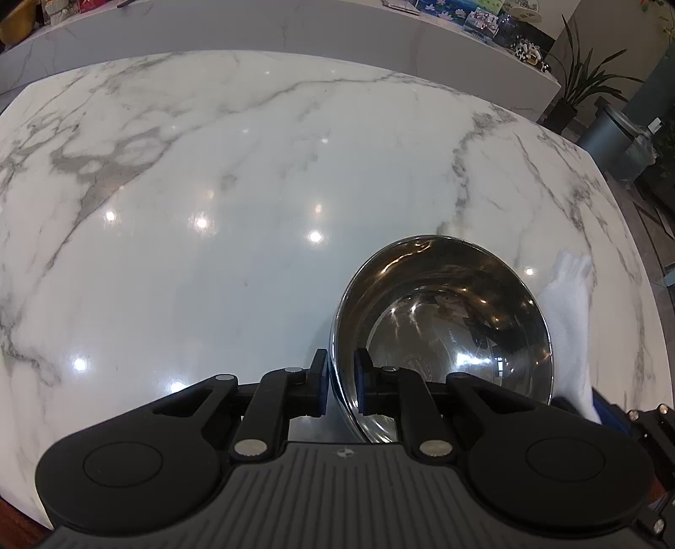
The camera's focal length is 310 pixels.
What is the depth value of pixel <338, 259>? About 8.9 inches.
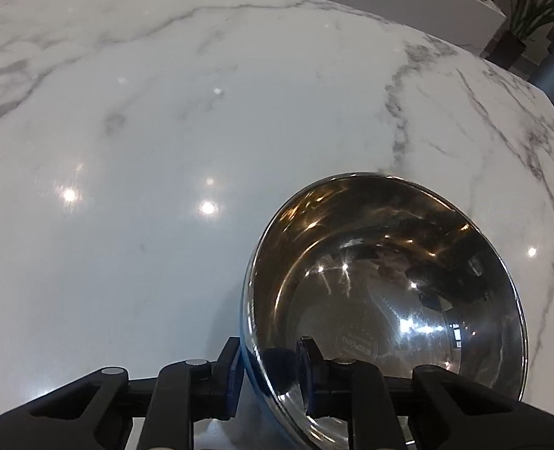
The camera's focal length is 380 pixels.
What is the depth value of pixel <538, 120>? About 17.5 inches.
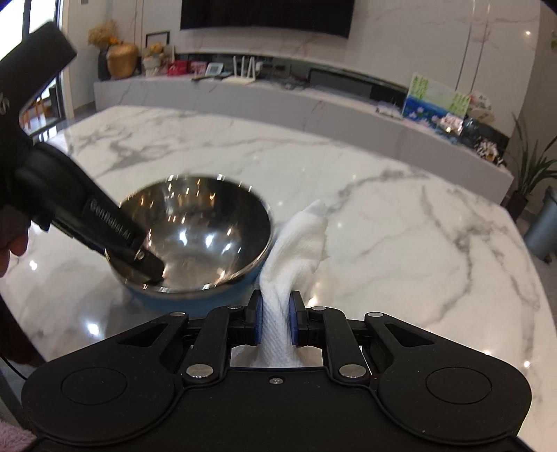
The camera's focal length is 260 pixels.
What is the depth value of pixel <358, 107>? About 49.3 inches.
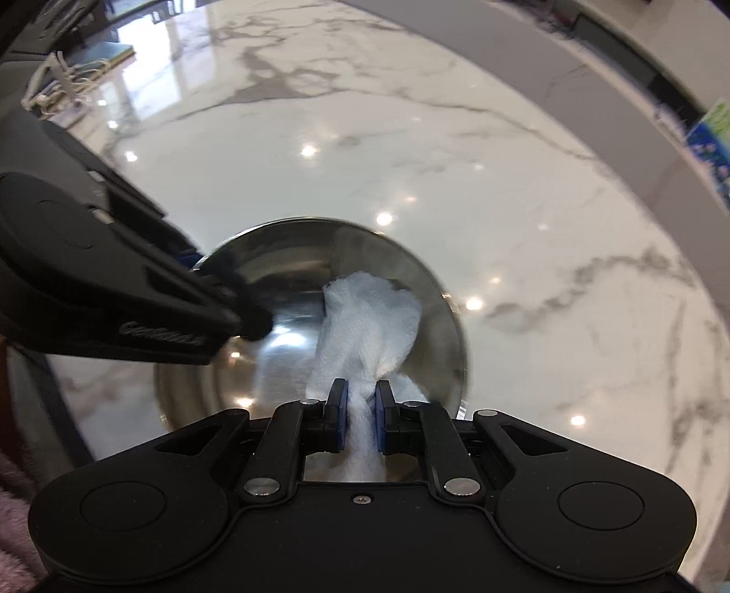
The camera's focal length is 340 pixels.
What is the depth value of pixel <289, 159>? About 9.9 inches.
